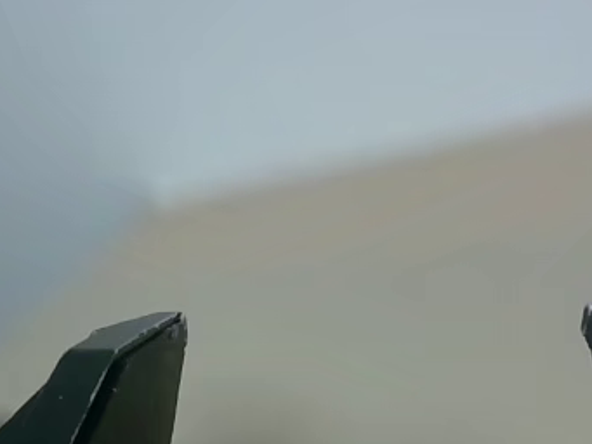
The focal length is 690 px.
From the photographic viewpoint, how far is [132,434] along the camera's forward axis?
0.251 ft

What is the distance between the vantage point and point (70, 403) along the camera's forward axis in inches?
2.73

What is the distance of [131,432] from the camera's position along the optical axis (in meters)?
0.076

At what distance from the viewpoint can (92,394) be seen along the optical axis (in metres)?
0.071

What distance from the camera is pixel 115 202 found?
88.4cm

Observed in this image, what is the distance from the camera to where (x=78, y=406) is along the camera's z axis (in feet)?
0.226

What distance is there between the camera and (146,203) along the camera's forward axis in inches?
34.34

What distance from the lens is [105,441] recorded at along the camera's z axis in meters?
0.069

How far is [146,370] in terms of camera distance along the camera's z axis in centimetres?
8.4
